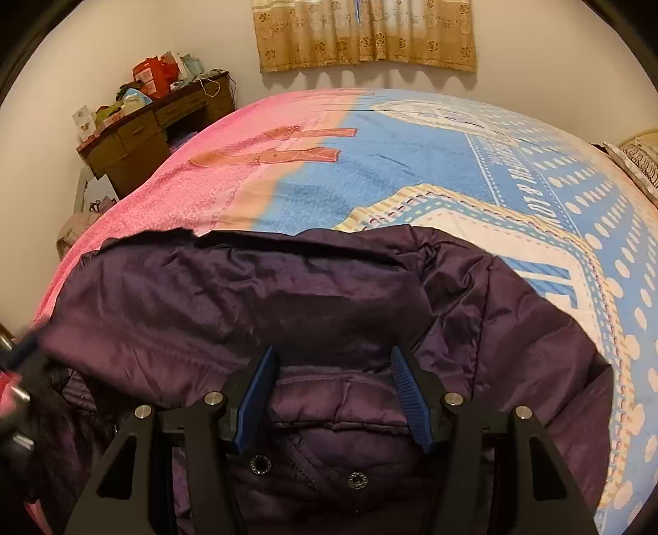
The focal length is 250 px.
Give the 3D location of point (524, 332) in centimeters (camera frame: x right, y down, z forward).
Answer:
(10.3, 2.5, 10.8)

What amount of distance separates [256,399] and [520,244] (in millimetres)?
254

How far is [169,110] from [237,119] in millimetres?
1066

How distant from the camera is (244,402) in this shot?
7.2 cm

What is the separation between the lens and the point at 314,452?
9.3 centimetres

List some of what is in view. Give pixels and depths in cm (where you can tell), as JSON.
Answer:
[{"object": "purple jacket", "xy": [287, 296]}, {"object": "cluttered desk", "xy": [156, 123], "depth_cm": 99.2}, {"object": "curtain", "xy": [365, 37]}, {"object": "bed", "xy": [452, 173], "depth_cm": 28.5}]

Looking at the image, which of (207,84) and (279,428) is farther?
(207,84)

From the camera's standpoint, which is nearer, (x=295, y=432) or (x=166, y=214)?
(x=295, y=432)

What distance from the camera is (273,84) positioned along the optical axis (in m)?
1.440

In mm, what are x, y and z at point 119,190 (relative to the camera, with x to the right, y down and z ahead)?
(-1275, -572, 1070)

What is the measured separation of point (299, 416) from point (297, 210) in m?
0.209

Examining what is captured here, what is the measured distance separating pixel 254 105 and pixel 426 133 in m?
0.586

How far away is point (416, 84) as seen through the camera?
1225 mm

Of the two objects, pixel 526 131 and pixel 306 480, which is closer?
pixel 306 480

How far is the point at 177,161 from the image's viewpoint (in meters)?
0.406

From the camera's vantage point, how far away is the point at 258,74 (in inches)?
54.32

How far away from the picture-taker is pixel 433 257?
14.2 cm

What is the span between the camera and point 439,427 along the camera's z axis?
6.3 cm
